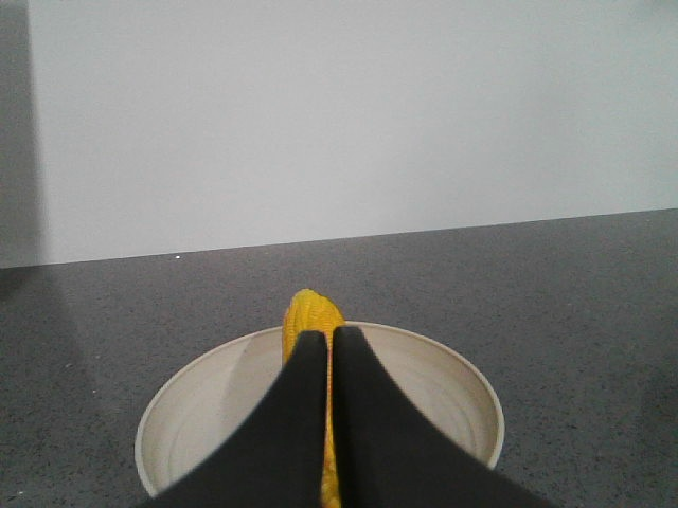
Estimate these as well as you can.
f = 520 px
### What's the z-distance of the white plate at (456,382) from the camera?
32 centimeters.

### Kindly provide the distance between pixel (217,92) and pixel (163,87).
6 centimeters.

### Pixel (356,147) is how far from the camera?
65 centimeters.

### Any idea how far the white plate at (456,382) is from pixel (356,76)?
41 centimeters.

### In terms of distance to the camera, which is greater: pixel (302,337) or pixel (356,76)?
Pixel (356,76).

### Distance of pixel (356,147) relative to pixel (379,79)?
9 centimeters.

